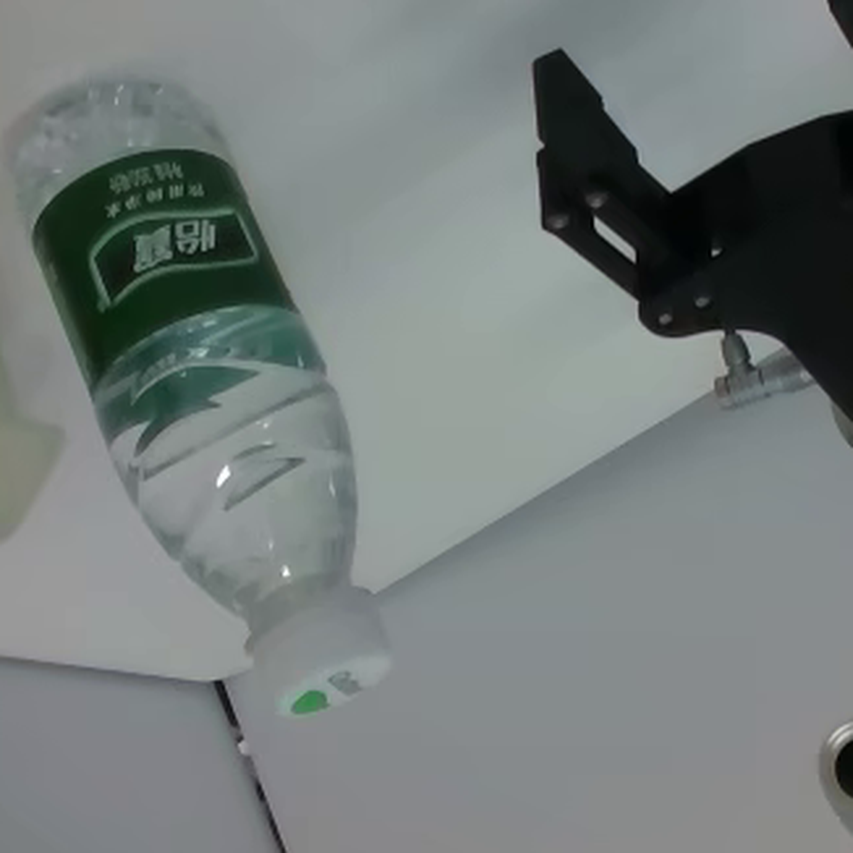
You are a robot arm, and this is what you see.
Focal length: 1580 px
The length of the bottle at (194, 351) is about 7.1 in.
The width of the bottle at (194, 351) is 2.2 in.
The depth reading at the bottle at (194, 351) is 15.7 in.
